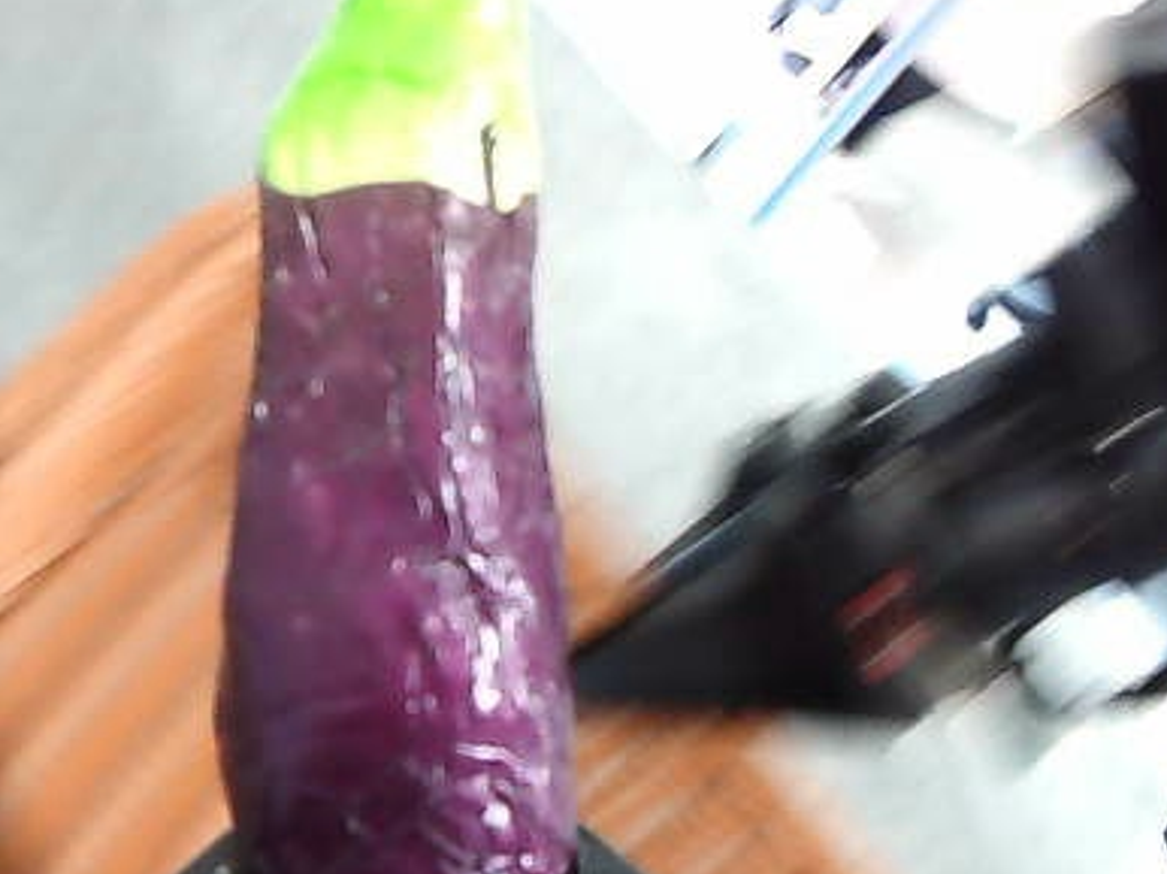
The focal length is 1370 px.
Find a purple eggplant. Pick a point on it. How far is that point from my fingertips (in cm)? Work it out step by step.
Where the fingertips would meet: pixel (405, 872), depth ~ 13.3 cm
Purple eggplant: pixel (397, 688), depth ~ 10.6 cm
Forward = object depth - fingertip depth = 10.6 - 13.3 = -2.7 cm
Right of the fingertips ~ -0.1 cm
Down from the fingertips ~ -2.0 cm
Distance = sqrt(forward**2 + right**2 + down**2) = sqrt((-2.7)**2 + (-0.1)**2 + (-2.0)**2) = 3.4 cm
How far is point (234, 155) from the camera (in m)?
0.745
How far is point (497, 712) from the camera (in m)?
0.108
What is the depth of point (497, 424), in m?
0.110
